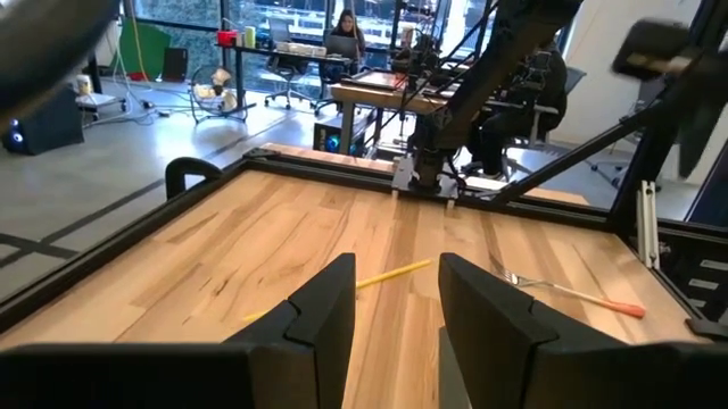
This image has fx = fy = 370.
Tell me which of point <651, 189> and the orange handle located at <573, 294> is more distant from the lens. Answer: Point <651, 189>
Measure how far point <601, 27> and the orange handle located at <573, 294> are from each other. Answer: Around 3.86 m
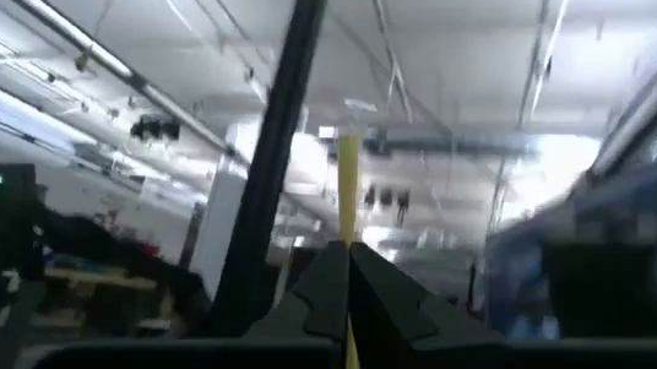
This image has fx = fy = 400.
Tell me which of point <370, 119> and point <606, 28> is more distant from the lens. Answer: Point <370, 119>
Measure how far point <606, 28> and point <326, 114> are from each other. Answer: Around 2.27 m
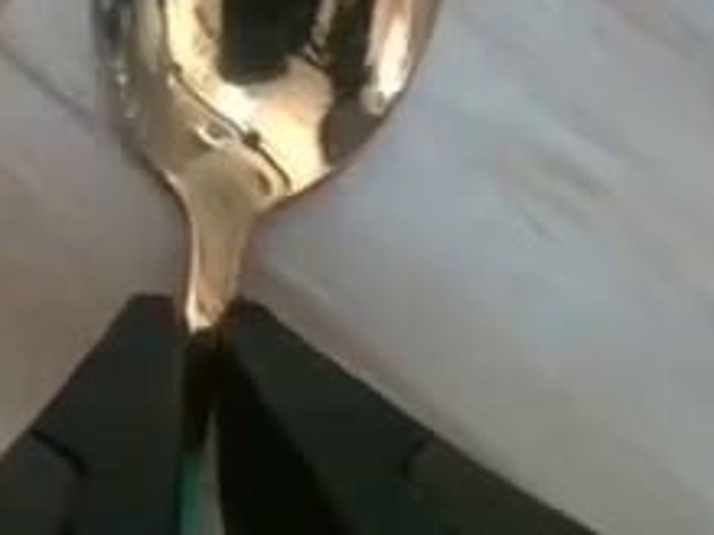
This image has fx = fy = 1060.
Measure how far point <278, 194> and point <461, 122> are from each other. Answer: Around 0.02 m
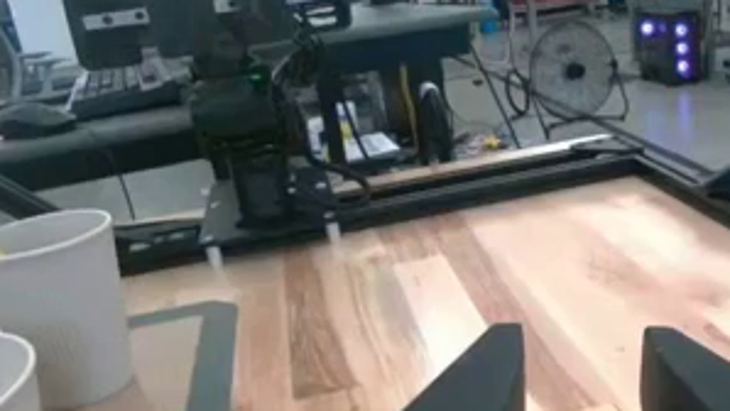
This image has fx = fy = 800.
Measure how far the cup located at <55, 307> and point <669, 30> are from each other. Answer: Around 5.20 m
